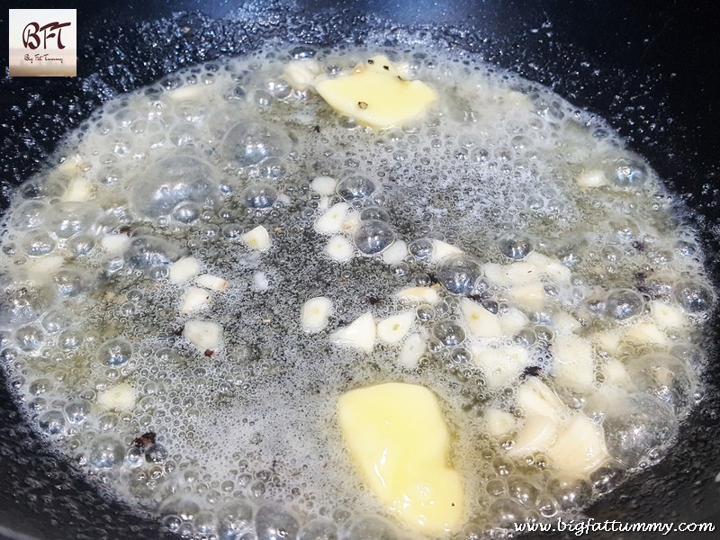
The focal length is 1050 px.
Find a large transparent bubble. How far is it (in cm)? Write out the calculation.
Pixel: (172, 185)
Edge pixels: (130, 201), (211, 171)
Apparent size = sqrt((211 - 130)**2 + (201 - 171)**2) = 86 px
Actual size ~ 1.8 cm
Depth = focal length * actual size / apparent size = 1050 * 1.8 / 86 = 22.0 cm
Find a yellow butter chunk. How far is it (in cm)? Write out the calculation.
Pixel: (404, 453)
Edge pixels: (366, 388), (447, 530)
Apparent size = sqrt((447 - 366)**2 + (530 - 388)**2) = 163 px
Actual size ~ 2.8 cm
Depth = focal length * actual size / apparent size = 1050 * 2.8 / 163 = 18.0 cm
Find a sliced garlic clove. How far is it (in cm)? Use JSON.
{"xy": [579, 446], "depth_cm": 18.5}
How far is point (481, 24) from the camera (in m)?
0.249
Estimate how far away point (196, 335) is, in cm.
19.9
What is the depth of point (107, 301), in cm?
20.3
